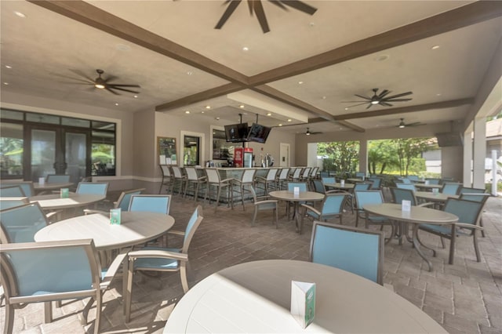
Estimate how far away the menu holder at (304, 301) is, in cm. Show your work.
Endpoints: (304, 282), (303, 328)
True span ≈ 18.1 cm
Span in the image = √((304 - 303)² + (328 - 282)²) = 46 px
Focal length ≈ 210 px
Depth = focal length · true span / span in the image = 210 · 18.1 / 46 = 82.6 cm
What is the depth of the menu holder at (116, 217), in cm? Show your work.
Endpoints: (115, 208), (115, 224)
True span ≈ 14.9 cm
Span in the image = 224 - 208 = 16 px
Depth = focal length · true span / span in the image = 210 · 14.9 / 16 = 195.6 cm
